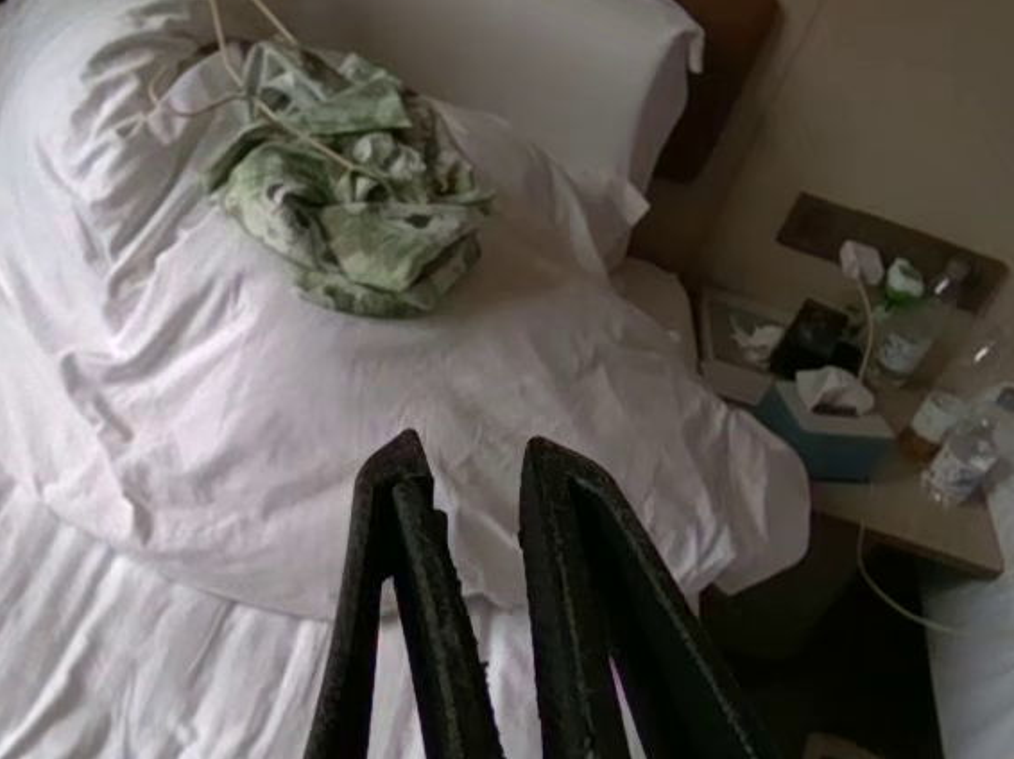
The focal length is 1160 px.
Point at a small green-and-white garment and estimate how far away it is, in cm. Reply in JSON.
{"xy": [369, 222], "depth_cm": 102.8}
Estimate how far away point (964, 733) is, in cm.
154.3
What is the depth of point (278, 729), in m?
1.022
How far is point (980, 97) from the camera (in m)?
1.606
